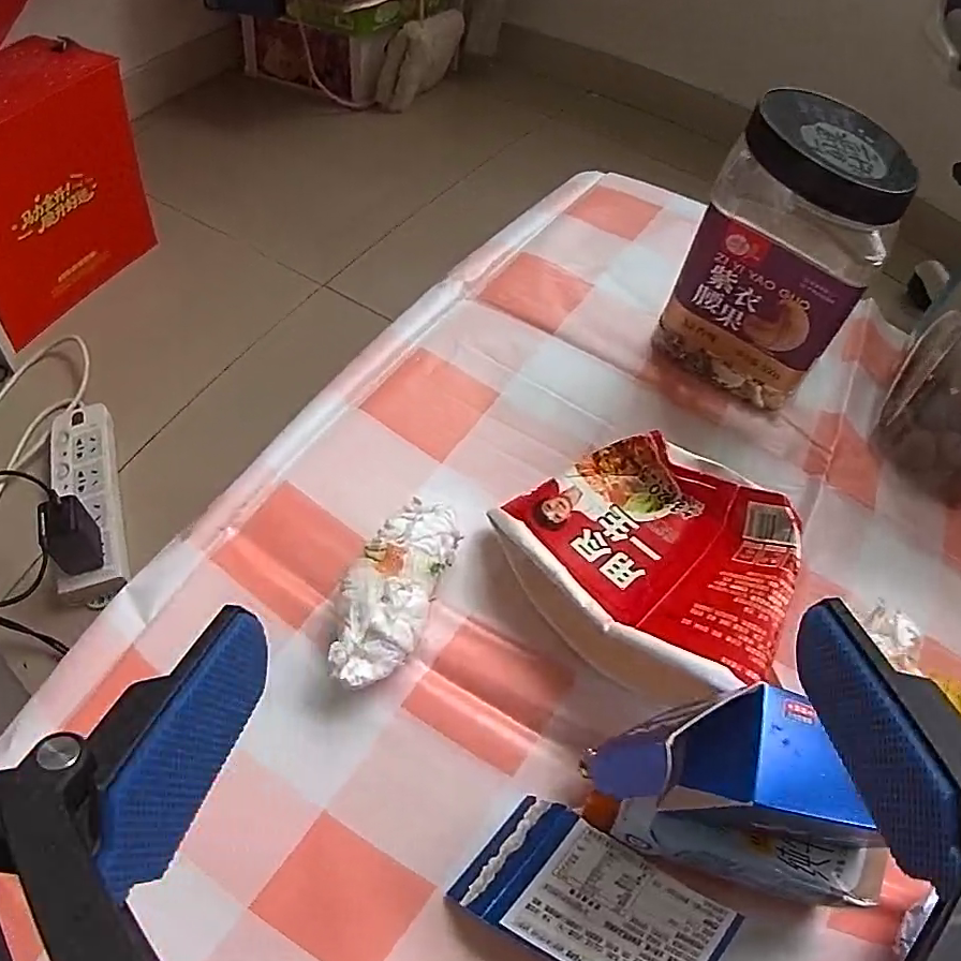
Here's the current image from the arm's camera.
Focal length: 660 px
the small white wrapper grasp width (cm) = 3.8
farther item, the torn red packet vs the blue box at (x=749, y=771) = torn red packet
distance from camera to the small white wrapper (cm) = 26.2
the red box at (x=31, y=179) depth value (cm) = 54.7
